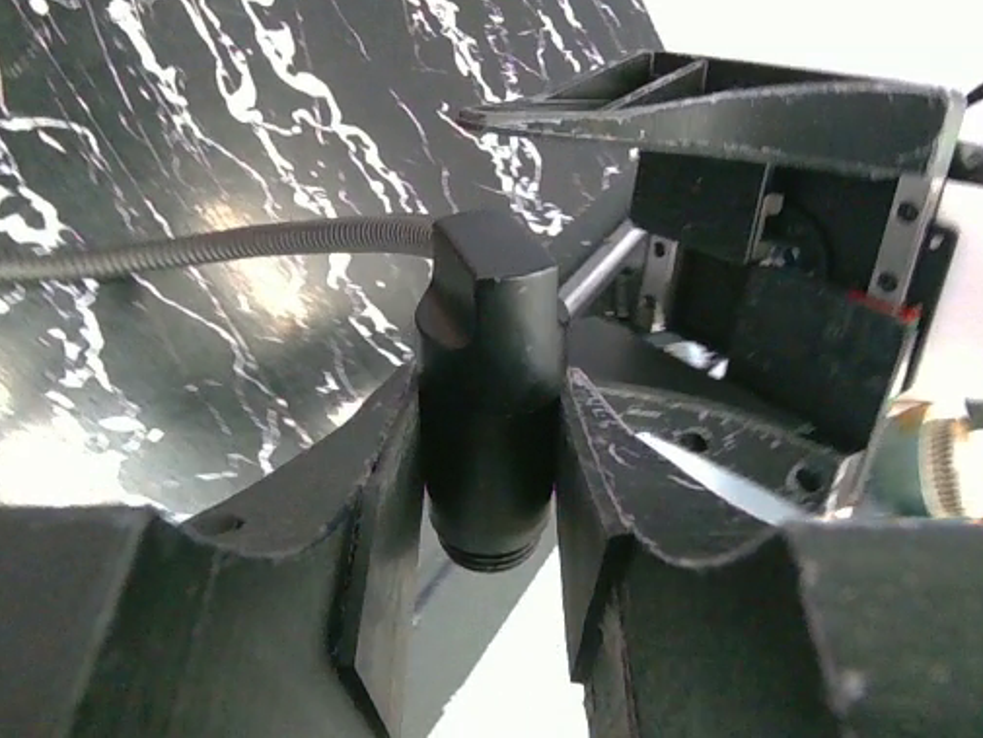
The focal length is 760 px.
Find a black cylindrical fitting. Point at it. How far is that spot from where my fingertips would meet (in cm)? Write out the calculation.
Where the fingertips would meet: pixel (487, 376), depth ≈ 14.9 cm
Black cylindrical fitting: pixel (491, 310), depth ≈ 11.1 cm
Ahead = object depth - fingertip depth = 11.1 - 14.9 = -3.8 cm
Right of the fingertips ≈ 0.1 cm
Down from the fingertips ≈ -1.5 cm
Distance = √(ahead² + right² + down²) = √((-3.8)² + 0.1² + (-1.5)²) = 4.1 cm
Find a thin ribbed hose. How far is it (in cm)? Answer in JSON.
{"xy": [119, 265], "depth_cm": 34.2}
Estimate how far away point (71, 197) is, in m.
0.340
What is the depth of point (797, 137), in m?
0.191
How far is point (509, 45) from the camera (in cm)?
56.9
